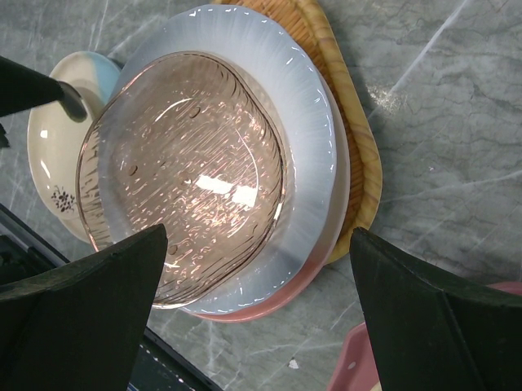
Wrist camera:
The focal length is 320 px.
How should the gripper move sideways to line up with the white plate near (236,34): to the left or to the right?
left

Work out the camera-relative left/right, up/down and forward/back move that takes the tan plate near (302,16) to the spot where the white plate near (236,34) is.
left by 3.8 centimetres, then down by 2.1 centimetres, then back by 2.0 centimetres

